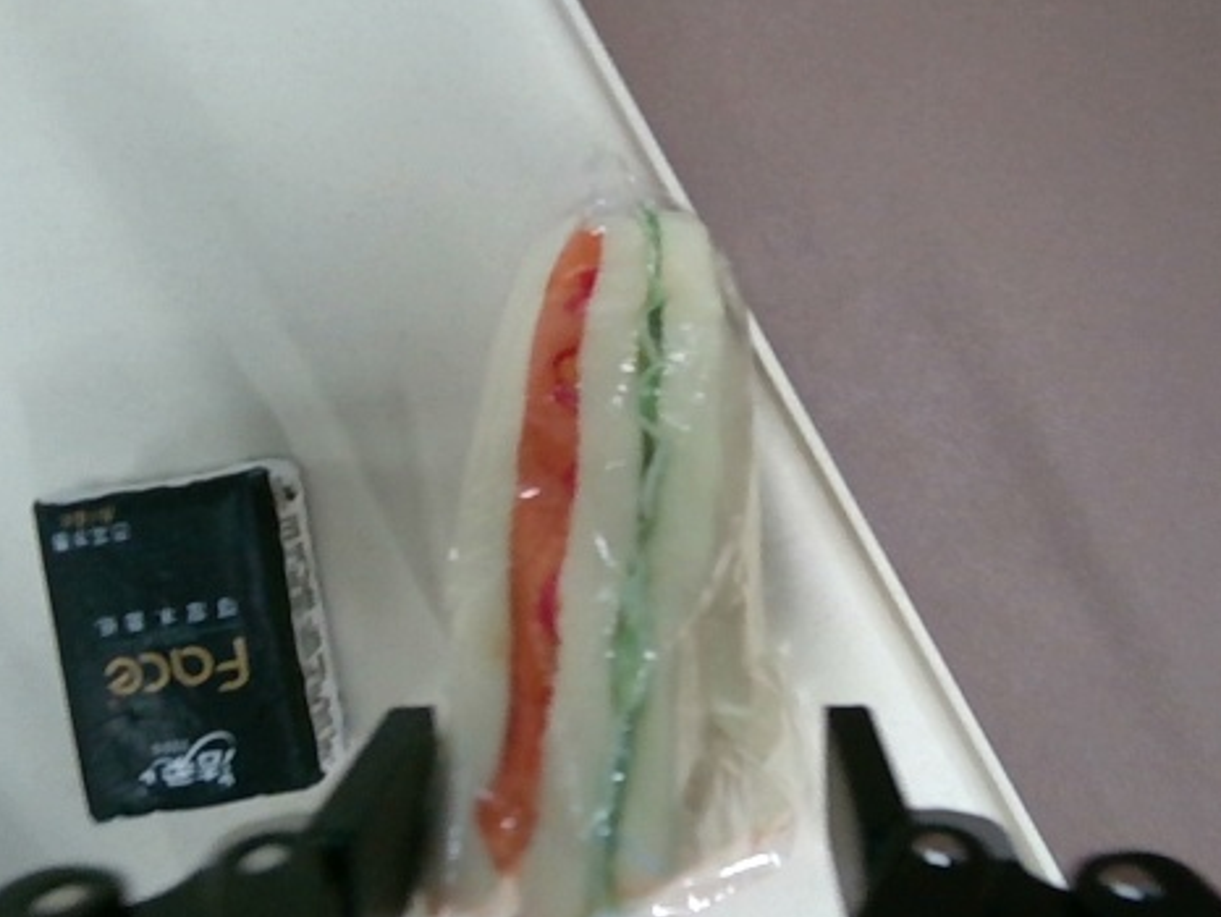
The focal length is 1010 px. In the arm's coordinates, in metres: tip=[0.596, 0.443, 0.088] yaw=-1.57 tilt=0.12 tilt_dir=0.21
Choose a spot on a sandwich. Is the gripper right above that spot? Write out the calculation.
Sandwich: pixel (614, 580)
Spot straight below the gripper: (640, 727)
Offset right in the image ≈ -0.005 m
Offset up in the image ≈ 0.022 m
Image right, in the arm's axes = (cos(yaw), sin(yaw)) = (cos(-1.57), sin(-1.57)) = (0.001, -1.000)
Image up, in the arm's axes = (-sin(yaw), cos(yaw)) = (1.000, 0.001)
Move = offset right × image right + offset up × image up = -0.005 × (0.001, -1.000) + 0.022 × (1.000, 0.001) = (0.022, 0.005) m
New position = tip + move = (0.596, 0.443) + (0.022, 0.005) = (0.618, 0.448) m
Distance to move = √(0.022² + 0.005²) = 0.023 m
Lined up (within 0.02 m)? 0.023 ≥ 0.02, so no
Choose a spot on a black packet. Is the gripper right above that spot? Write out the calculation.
Black packet: pixel (179, 643)
Spot straight below the gripper: (640, 727)
Offset right in the image ≈ -0.108 m
Offset up in the image ≈ 0.000 m
Image right, in the arm's axes = (cos(yaw), sin(yaw)) = (cos(-1.57), sin(-1.57)) = (0.001, -1.000)
Image up, in the arm's axes = (-sin(yaw), cos(yaw)) = (1.000, 0.001)
Move = offset right × image right + offset up × image up = -0.108 × (0.001, -1.000) + 0.000 × (1.000, 0.001) = (0.000, 0.108) m
New position = tip + move = (0.596, 0.443) + (0.000, 0.108) = (0.596, 0.551) m
Distance to move = √(0.000² + 0.108²) = 0.108 m
Lined up (within 0.02 m)? 0.108 ≥ 0.02, so no
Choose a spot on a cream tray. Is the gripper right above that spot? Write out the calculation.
Cream tray: pixel (195, 210)
Spot straight below the gripper: (640, 727)
Offset right in the image ≈ -0.116 m
Offset up in the image ≈ 0.100 m
Image right, in the arm's axes = (cos(yaw), sin(yaw)) = (cos(-1.57), sin(-1.57)) = (0.001, -1.000)
Image up, in the arm's axes = (-sin(yaw), cos(yaw)) = (1.000, 0.001)
Move = offset right × image right + offset up × image up = -0.116 × (0.001, -1.000) + 0.100 × (1.000, 0.001) = (0.100, 0.116) m
New position = tip + move = (0.596, 0.443) + (0.100, 0.116) = (0.696, 0.559) m
Distance to move = √(0.100² + 0.116²) = 0.153 m
Lined up (within 0.02 m)? 0.153 ≥ 0.02, so no
